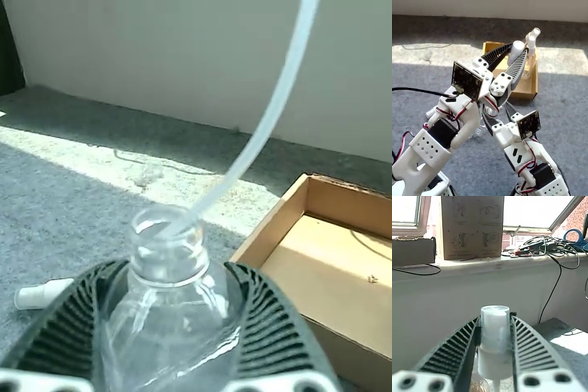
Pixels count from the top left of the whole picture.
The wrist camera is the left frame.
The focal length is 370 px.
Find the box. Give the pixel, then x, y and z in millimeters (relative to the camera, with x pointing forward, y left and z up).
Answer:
[327, 261], at (302, -107, -53)

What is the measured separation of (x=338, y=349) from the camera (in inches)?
8.31

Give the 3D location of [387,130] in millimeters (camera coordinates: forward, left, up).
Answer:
(417, -214, 73)

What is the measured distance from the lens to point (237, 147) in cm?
47.7

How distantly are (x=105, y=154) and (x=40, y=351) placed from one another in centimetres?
41.1

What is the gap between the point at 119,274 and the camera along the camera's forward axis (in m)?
0.11

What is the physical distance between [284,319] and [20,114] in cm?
61.0

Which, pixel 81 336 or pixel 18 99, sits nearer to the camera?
pixel 81 336

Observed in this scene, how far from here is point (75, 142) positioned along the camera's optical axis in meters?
0.51

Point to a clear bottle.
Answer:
(168, 310)

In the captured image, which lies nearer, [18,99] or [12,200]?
[12,200]

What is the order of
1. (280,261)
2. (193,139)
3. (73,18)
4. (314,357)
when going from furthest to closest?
(73,18) > (193,139) > (280,261) > (314,357)

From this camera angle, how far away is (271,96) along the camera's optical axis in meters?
0.47

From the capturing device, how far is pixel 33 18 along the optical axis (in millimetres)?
621

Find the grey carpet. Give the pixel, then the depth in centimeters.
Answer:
(42,188), 41.1 centimeters

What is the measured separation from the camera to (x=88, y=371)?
8.2 cm

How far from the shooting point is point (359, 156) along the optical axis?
44.5cm

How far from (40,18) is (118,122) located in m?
0.24

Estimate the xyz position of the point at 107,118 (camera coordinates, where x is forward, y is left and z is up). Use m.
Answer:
(0.568, 0.137, 0.119)

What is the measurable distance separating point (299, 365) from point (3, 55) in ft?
2.46
